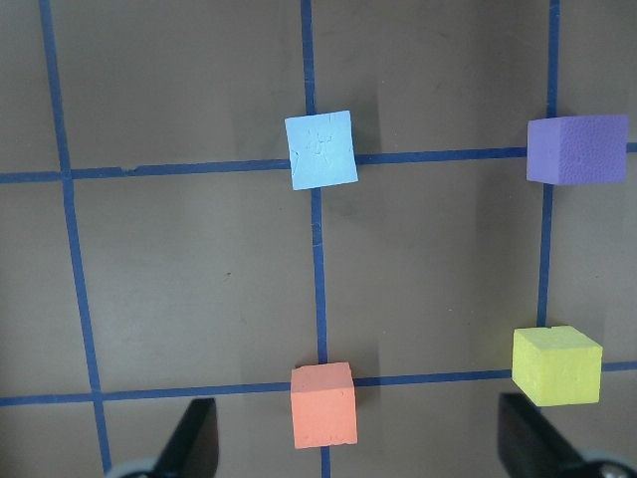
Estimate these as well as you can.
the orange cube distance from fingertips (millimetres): 302
